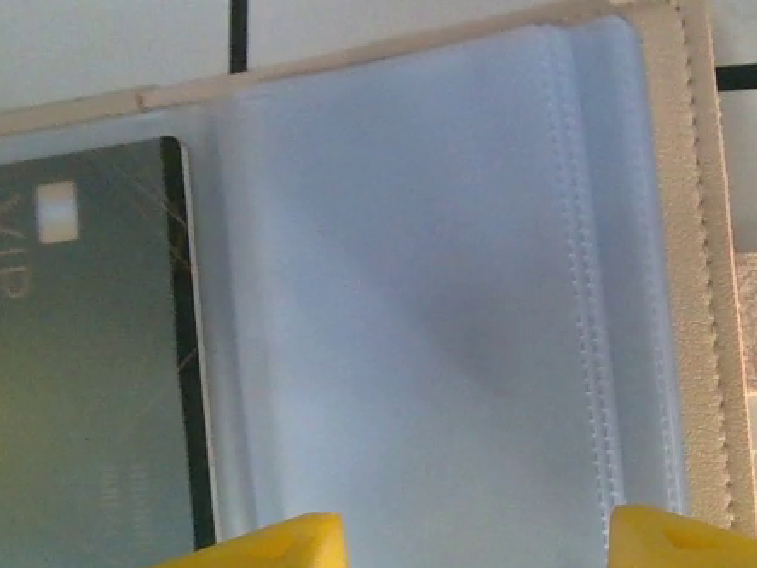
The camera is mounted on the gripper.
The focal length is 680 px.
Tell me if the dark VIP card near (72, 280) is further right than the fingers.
no
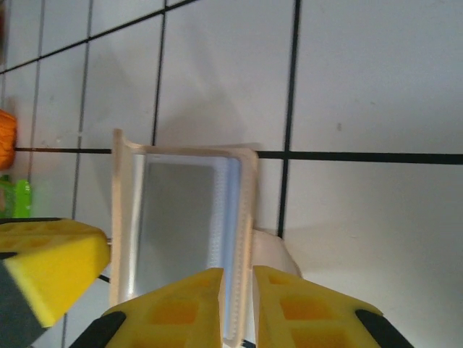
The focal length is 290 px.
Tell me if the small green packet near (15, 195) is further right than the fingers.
no
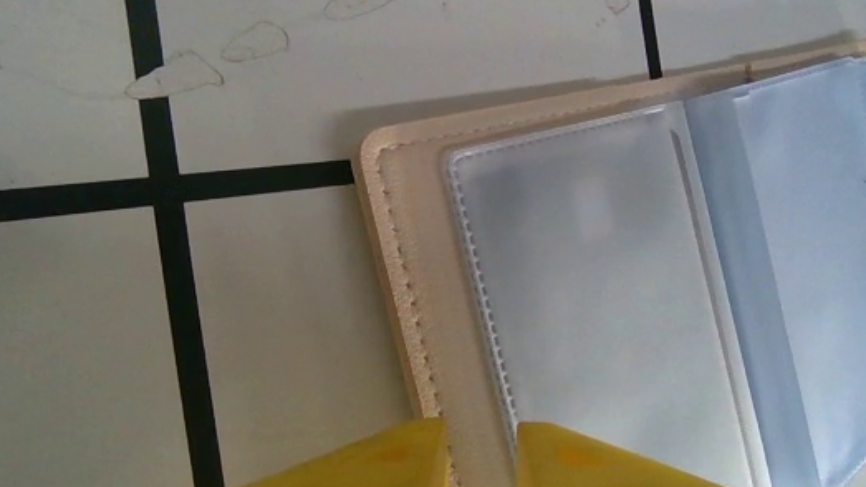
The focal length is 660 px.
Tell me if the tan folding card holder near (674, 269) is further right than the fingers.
yes
